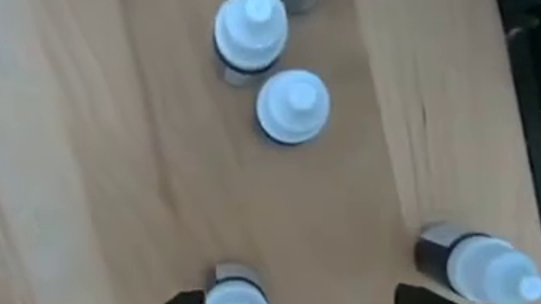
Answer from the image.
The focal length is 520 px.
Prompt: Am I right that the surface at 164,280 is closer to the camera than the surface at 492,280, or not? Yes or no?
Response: no

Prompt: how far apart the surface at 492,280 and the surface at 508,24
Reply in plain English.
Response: roughly 8.6 cm

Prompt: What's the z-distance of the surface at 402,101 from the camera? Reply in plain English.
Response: 16.4 cm, roughly.

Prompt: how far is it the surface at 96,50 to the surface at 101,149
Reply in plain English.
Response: 2.9 cm or so.

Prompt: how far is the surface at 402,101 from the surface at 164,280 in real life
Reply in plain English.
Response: About 9.2 cm apart.

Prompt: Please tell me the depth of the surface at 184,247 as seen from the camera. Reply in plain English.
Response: It's 15.5 cm away.

